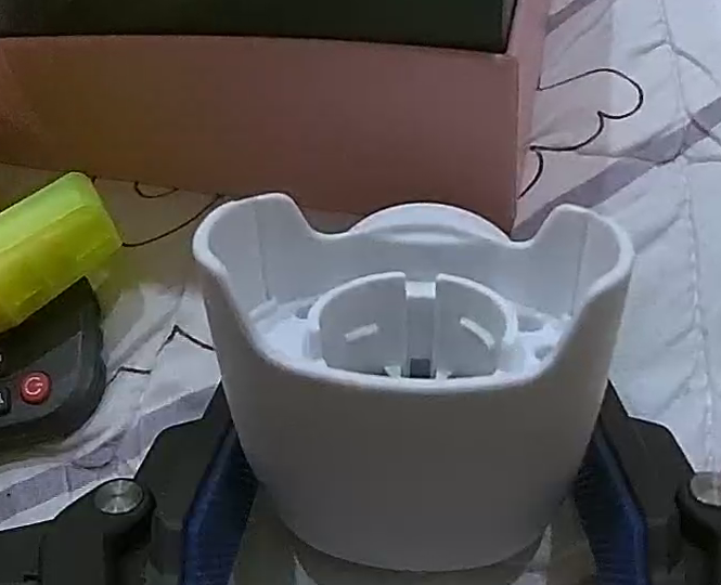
Q: please estimate depth for the surface at <314, 377>
(in m)
A: Around 0.075 meters
Q: Say whether the surface at <180, 255> is located less than 0.09 meters from the camera that shot this.
A: No
Q: Is the surface at <709, 530> in excess of 0.16 meters from the lens?
A: No
Q: distance camera the surface at <569, 351>
(in m)
A: Around 0.073 meters
Q: How far from the camera would you say the surface at <659, 148> is? (in m)
A: Around 0.142 meters
Q: The surface at <178, 179> is how far from the surface at <180, 255>? (in m)
A: Around 0.020 meters
